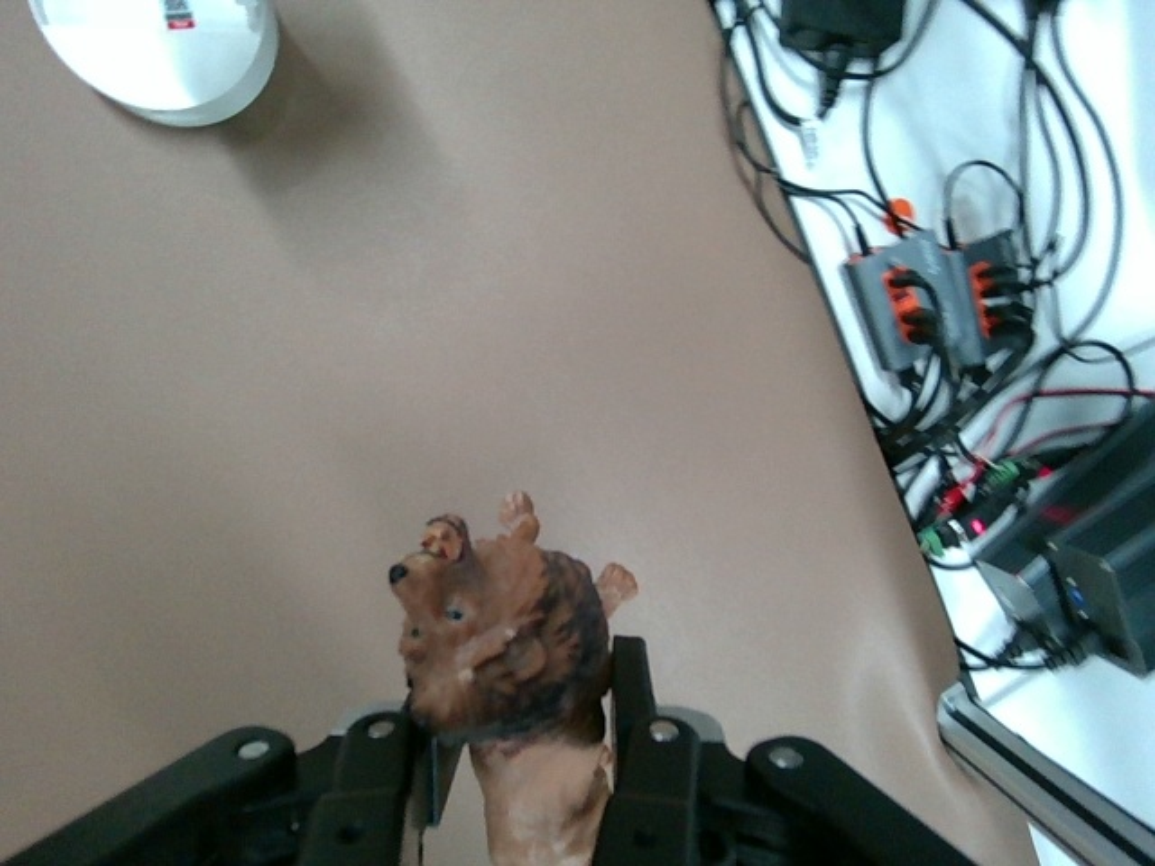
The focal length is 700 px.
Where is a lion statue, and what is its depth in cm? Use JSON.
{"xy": [509, 654], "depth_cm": 11.0}
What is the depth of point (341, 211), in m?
0.453
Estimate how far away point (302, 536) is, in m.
0.485
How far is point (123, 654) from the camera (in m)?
0.472
